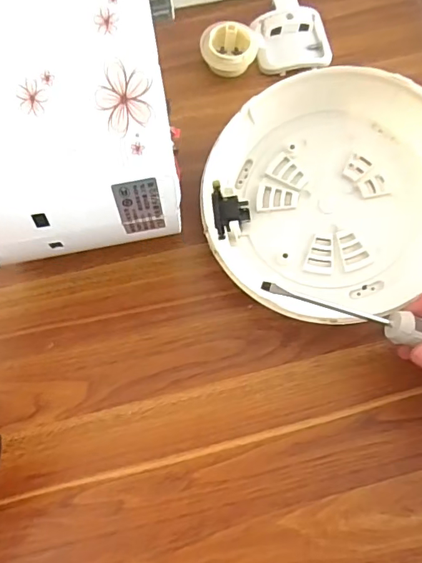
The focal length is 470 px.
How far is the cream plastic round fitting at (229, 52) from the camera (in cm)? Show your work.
Edges: (199, 48), (259, 48)
Physical span ≈ 5.7 cm
Apparent span = 259 - 199 = 60 px
Distance from the camera = focal length * physical span / apparent span = 470 * 5.7 / 60 = 44.6 cm
